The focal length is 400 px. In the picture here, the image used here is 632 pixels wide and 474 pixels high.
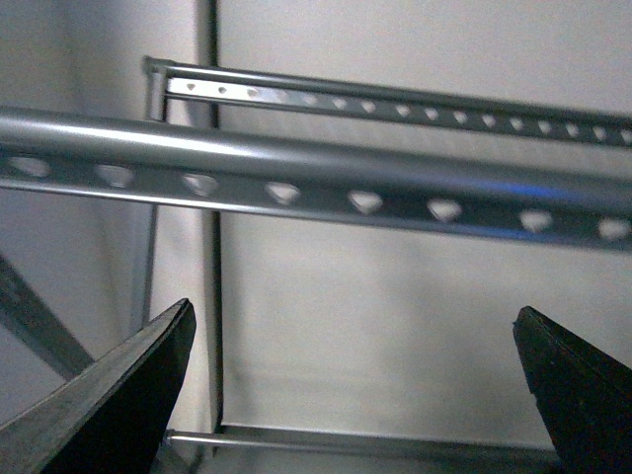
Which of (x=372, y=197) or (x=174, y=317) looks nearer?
(x=174, y=317)

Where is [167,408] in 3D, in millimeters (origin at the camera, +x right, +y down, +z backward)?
(-33, 37, -87)

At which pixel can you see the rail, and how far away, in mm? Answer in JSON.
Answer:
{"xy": [326, 173], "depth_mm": 248}

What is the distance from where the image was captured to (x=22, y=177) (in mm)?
257

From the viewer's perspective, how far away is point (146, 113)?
78.9 centimetres

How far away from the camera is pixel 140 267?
746 millimetres

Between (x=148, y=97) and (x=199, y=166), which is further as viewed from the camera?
(x=148, y=97)

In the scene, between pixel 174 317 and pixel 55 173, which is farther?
pixel 55 173

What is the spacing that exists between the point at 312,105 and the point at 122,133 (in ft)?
1.92

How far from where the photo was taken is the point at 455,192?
249 millimetres

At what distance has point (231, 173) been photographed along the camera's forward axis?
0.827 feet

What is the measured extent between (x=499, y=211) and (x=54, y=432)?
0.27m

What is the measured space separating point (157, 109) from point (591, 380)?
2.803 ft

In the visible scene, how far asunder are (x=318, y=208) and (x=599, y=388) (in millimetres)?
208

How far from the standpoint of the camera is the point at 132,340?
3.10 inches

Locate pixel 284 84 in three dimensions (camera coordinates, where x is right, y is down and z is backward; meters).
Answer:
(-0.061, -0.313, -0.777)

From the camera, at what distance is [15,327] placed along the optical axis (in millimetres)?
413

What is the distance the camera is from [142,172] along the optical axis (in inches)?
10.17
